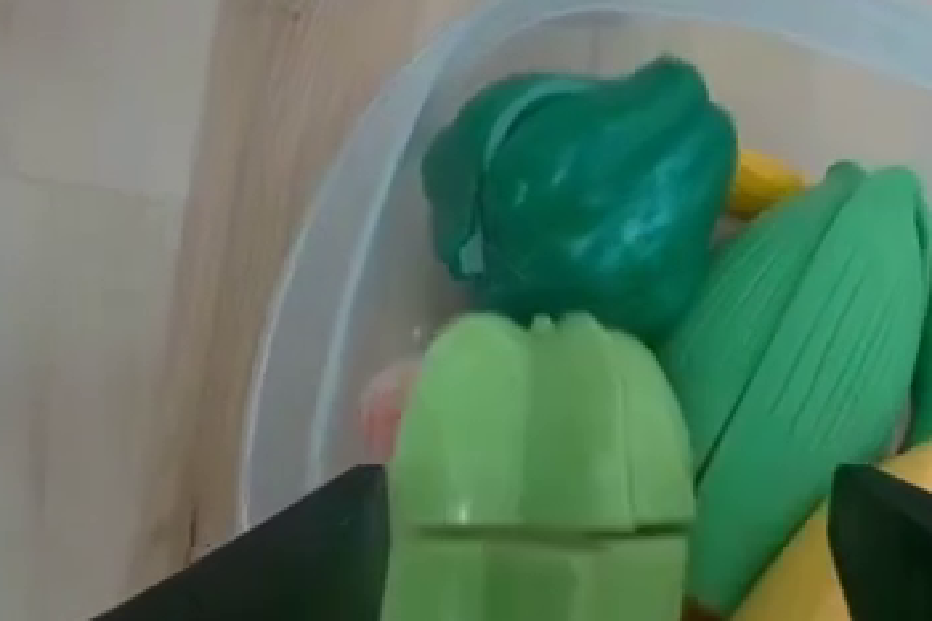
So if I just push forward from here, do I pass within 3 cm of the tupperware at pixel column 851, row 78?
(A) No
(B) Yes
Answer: (A) No
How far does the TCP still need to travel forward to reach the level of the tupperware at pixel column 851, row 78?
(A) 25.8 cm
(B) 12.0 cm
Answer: (B) 12.0 cm
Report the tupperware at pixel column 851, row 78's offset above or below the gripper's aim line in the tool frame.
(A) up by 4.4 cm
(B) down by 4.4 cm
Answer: (A) up by 4.4 cm
